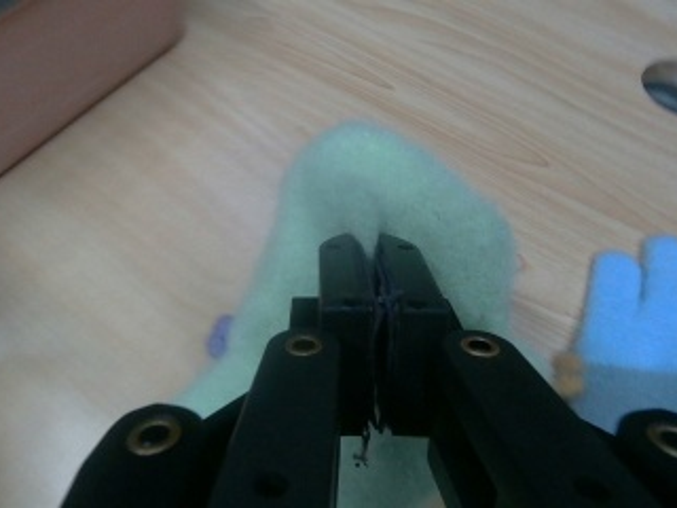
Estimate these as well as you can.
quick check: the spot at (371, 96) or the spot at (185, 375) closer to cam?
the spot at (185, 375)

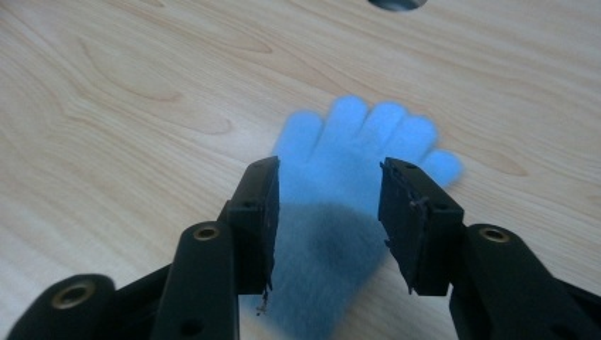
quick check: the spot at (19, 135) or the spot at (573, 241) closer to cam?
the spot at (573, 241)

